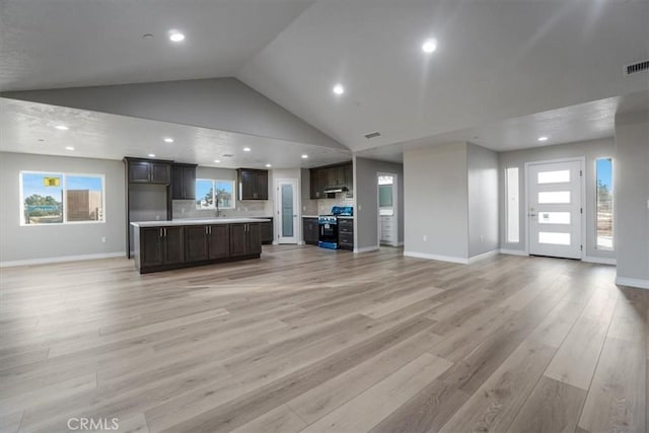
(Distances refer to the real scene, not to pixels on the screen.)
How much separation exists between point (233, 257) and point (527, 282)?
5283 millimetres

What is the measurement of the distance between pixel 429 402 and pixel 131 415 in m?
1.70

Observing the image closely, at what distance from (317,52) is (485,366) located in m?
3.92

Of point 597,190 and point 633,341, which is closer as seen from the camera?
point 633,341

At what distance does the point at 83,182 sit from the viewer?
22.2 ft

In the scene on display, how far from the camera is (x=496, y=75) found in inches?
138

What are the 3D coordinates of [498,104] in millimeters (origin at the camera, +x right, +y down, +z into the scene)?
(2394, -1536, 3961)

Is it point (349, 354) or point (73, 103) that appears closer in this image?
point (349, 354)

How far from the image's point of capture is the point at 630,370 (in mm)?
1983

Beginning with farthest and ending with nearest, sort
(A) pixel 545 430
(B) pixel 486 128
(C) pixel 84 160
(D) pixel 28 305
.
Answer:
1. (C) pixel 84 160
2. (B) pixel 486 128
3. (D) pixel 28 305
4. (A) pixel 545 430

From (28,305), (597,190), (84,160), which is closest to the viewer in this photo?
(28,305)

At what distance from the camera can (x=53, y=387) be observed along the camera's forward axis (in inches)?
73.2

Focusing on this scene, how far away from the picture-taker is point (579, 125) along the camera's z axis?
4.46m

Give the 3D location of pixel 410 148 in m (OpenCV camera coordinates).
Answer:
(1.85, -1.47, 6.23)

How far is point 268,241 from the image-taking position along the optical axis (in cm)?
898

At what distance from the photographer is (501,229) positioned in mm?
6656

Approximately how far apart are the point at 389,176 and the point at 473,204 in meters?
2.91

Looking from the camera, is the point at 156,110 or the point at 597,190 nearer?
the point at 156,110

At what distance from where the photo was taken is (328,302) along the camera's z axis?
3453mm

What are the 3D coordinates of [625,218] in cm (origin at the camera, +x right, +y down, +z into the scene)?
(413, 3, 395)

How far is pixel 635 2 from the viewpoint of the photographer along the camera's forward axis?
7.93ft

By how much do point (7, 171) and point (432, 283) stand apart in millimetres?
8480

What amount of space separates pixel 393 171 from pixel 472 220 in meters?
2.91
